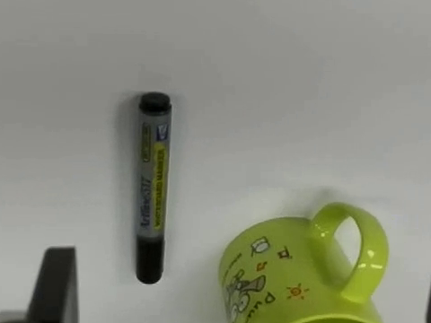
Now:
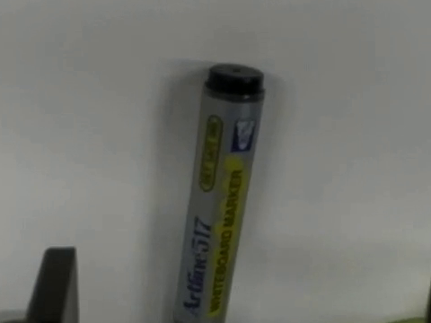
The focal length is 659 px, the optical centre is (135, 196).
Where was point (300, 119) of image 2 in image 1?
[193, 117]
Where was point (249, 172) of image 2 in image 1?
[168, 150]
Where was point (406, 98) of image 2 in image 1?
[248, 101]
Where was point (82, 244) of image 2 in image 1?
[79, 196]
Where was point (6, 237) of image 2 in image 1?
[35, 196]
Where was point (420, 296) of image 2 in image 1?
[273, 206]
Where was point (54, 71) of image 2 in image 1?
[55, 104]
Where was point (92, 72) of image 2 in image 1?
[76, 102]
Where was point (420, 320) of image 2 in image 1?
[274, 219]
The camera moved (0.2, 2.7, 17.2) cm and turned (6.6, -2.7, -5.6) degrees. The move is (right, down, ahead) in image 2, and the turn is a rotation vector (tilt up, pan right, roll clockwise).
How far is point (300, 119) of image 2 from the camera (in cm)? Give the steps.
Match in image 1: (193, 117)
Lens distortion: small
With the camera's turn undone = (193, 117) rotated by (-6.6, 2.7, 5.6) degrees = (228, 200)
Disparity in y = 200 - 119 = 81 px
Pixels from centre = 200 - 196 = 4 px
Depth = (focal length * move down - pixels from centre * move ahead) / disparity = (659 * 2.7 - 4 * 17.2) / 81 = (1779.3 - 68.8) / 81 = 1710.5 / 81 = 21.1 cm
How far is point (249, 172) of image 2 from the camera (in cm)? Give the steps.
Match in image 1: (168, 150)
Lens distortion: small
With the camera's turn undone = (168, 150) rotated by (-6.6, 2.7, 5.6) degrees = (200, 231)
Disparity in y = 231 - 172 = 59 px
Pixels from centre = 231 - 196 = 35 px
Depth = (focal length * move down - pixels from centre * move ahead) / disparity = (659 * 2.7 - 35 * 17.2) / 59 = (1779.3 - 602) / 59 = 1177.3 / 59 = 20.0 cm
